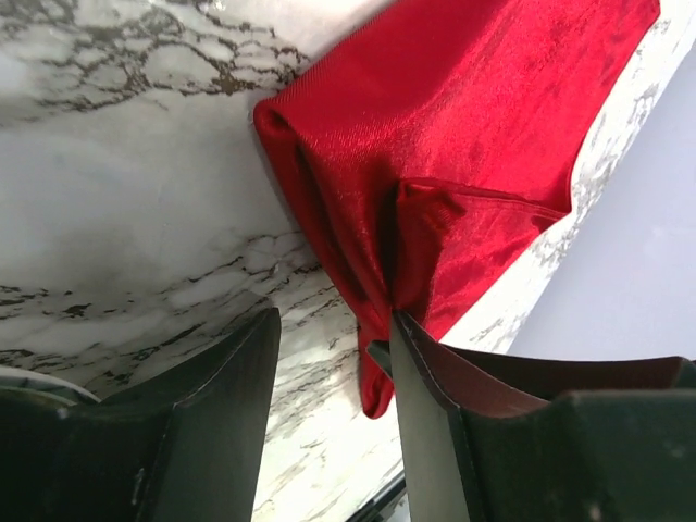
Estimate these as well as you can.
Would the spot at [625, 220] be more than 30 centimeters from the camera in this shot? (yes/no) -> Yes
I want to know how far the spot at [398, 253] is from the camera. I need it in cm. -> 15.6 centimeters
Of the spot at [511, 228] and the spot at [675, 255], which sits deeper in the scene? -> The spot at [675, 255]
